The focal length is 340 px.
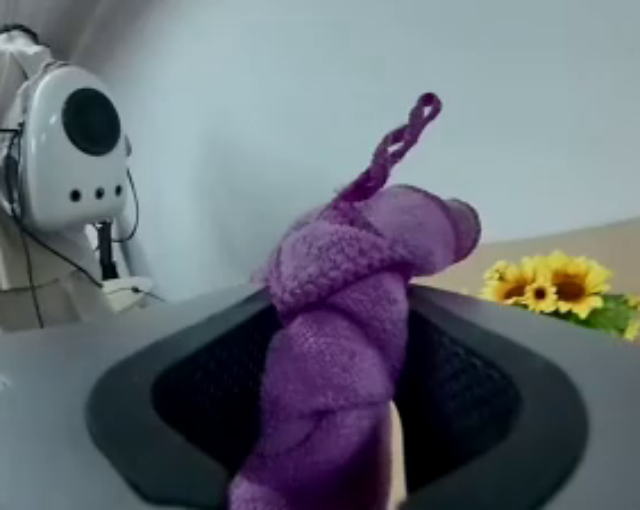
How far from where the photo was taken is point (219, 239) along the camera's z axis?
1686 mm

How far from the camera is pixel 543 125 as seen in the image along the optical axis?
657mm

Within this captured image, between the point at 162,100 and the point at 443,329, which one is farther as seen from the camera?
the point at 162,100

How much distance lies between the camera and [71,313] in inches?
33.72

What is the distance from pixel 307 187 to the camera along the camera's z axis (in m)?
1.199

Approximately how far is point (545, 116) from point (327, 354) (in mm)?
815

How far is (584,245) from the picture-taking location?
638 mm

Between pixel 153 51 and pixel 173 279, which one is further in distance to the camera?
pixel 173 279

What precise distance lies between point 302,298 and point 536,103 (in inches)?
32.03

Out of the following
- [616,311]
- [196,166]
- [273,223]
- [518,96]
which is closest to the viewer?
[616,311]

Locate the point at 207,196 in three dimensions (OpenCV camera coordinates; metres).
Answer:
(-0.543, -0.262, 1.626)

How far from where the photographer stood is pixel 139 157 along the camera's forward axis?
2004 millimetres

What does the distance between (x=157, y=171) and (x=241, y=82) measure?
0.945 m

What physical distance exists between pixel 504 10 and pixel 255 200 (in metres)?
1.132

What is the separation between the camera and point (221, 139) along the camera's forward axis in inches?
55.63

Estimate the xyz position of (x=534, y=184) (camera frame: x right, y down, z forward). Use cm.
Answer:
(51.4, -13.8, 73.1)

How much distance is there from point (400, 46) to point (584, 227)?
2.193 ft

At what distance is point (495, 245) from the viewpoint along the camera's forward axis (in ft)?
2.786

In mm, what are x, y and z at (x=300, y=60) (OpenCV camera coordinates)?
(-74, -632, 1002)

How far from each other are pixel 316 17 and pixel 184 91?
87.0cm

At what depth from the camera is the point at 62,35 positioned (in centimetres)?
231.4

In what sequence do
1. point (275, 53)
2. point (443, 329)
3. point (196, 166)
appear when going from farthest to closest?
point (196, 166), point (275, 53), point (443, 329)

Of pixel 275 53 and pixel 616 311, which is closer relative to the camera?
pixel 616 311
